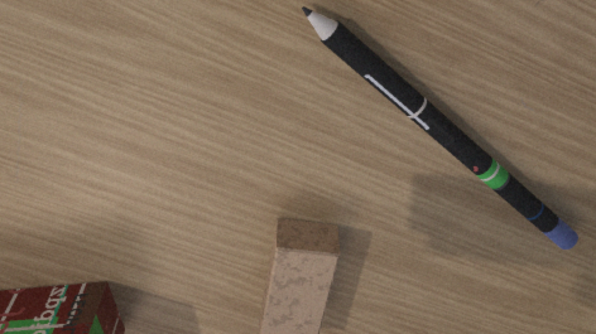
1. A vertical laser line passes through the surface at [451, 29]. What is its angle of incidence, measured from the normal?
0°
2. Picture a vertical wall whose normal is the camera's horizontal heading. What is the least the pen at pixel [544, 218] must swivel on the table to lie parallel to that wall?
42°
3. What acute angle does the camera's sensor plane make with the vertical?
55°
